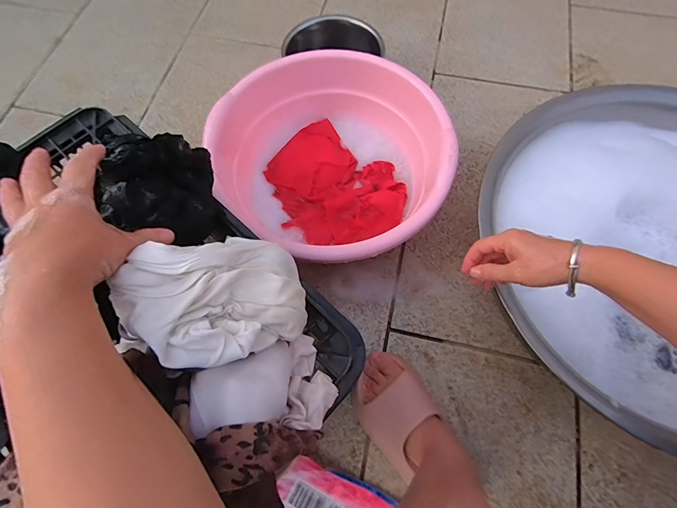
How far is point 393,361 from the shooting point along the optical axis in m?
0.541

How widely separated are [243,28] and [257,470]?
989 mm

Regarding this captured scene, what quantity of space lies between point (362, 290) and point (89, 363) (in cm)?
47.1

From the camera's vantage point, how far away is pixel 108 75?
2.789ft

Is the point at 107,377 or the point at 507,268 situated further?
the point at 507,268

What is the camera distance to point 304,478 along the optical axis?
1.658 feet

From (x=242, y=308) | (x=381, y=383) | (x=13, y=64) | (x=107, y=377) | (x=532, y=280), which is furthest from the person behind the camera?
(x=13, y=64)

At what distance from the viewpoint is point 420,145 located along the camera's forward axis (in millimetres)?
642

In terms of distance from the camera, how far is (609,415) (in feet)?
1.316

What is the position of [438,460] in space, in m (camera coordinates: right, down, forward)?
(0.112, 0.230, 0.394)

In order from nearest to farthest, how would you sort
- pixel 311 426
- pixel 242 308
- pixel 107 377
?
1. pixel 107 377
2. pixel 242 308
3. pixel 311 426

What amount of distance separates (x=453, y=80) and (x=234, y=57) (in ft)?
1.705

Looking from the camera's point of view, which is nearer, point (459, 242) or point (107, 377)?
point (107, 377)

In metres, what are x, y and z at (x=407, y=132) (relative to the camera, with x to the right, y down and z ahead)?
(0.128, -0.224, 0.652)

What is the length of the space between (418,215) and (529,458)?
0.397m

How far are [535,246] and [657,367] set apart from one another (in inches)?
12.18

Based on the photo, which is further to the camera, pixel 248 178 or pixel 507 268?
pixel 248 178

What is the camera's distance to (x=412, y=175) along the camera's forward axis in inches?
26.19

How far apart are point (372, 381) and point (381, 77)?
510 millimetres

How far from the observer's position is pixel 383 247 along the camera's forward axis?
0.501 metres

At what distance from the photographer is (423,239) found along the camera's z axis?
2.162ft

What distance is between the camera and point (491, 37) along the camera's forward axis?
0.877 meters

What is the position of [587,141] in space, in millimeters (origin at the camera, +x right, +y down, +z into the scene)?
(394, -177, 559)
